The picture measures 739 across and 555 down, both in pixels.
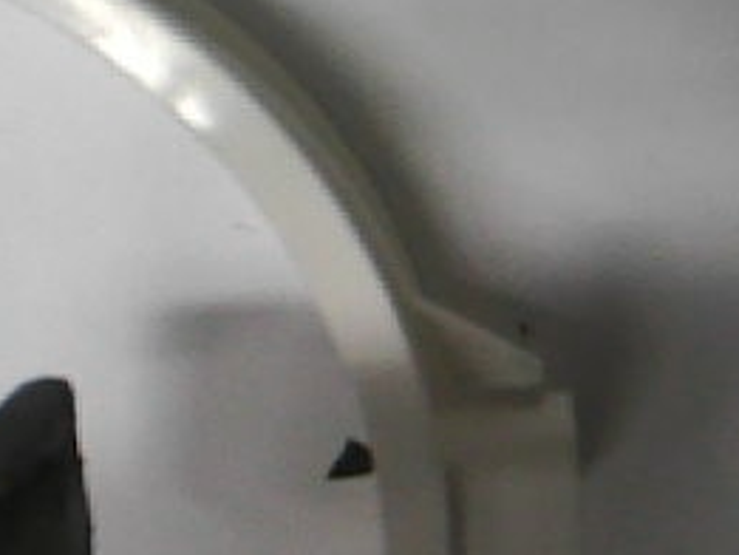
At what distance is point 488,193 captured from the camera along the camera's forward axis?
141 mm

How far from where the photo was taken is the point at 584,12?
13.6 cm

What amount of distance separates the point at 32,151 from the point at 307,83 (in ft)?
0.095

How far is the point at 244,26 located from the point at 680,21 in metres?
0.044

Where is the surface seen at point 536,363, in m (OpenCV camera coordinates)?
(0.016, 0.008, 0.136)

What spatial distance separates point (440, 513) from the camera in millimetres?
132

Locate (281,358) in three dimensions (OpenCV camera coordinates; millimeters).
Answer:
(-9, 8, 147)

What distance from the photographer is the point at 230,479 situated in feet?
0.493

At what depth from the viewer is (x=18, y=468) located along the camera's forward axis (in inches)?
3.92

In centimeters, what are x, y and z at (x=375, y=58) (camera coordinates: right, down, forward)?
(0.1, -2.2, 13.8)

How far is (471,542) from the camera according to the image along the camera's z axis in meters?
0.137

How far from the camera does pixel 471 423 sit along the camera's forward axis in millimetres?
133

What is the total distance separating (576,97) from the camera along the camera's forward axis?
139 mm

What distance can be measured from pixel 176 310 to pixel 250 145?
0.030m

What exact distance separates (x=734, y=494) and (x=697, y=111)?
4.0cm

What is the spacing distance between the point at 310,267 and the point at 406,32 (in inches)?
1.12

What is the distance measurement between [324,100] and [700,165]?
0.127 feet

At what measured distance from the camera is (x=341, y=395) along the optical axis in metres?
0.147
